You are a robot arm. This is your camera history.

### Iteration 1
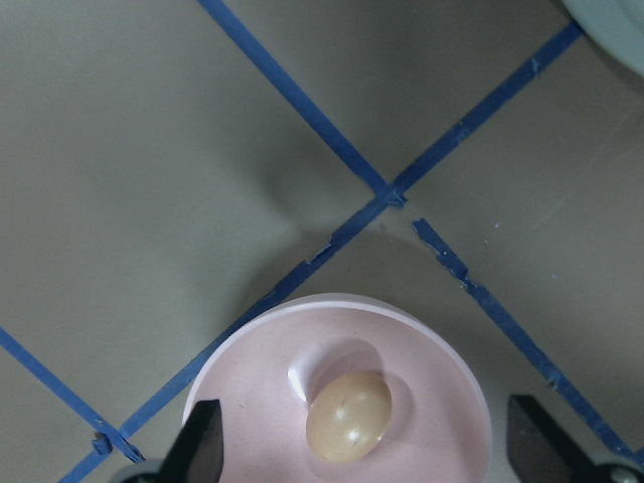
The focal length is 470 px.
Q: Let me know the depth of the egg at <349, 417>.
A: 0.230 m

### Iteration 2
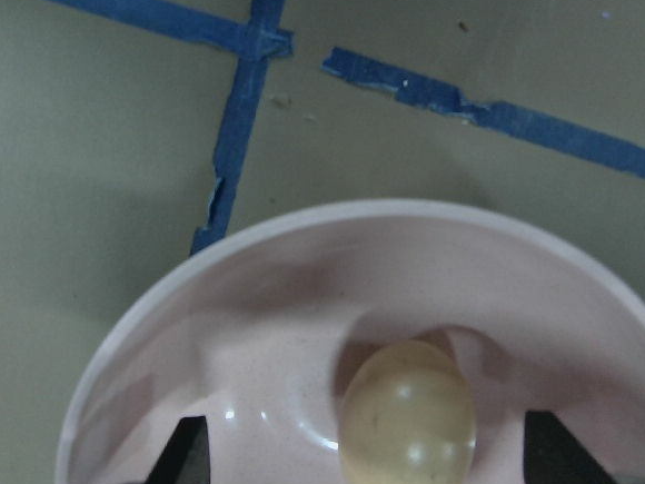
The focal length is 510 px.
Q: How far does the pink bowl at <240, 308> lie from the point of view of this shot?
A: 0.163 m
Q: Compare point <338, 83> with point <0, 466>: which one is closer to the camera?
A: point <338, 83>
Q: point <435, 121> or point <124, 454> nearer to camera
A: point <124, 454>

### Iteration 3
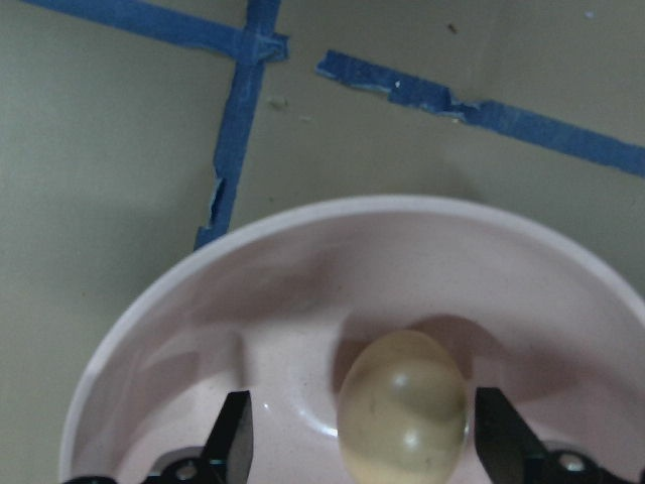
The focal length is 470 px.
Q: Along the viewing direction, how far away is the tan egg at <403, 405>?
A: 0.140 m
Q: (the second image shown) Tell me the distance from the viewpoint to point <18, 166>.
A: 0.165 m
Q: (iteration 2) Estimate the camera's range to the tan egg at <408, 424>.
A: 0.148 m
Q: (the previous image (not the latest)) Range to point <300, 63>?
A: 0.160 m
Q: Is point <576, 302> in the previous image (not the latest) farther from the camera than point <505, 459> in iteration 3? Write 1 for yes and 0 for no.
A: 1
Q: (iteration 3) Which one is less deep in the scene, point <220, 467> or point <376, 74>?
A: point <220, 467>
